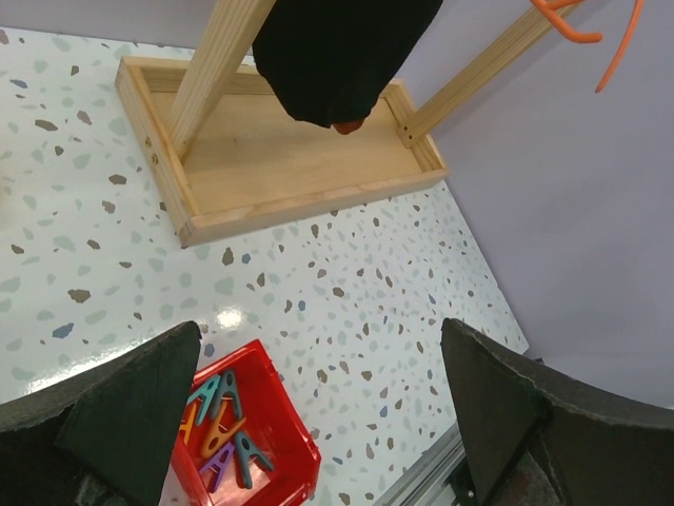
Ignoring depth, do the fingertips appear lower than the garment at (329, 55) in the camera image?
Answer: yes
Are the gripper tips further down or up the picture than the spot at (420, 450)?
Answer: up
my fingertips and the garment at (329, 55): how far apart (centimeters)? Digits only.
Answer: 32.7
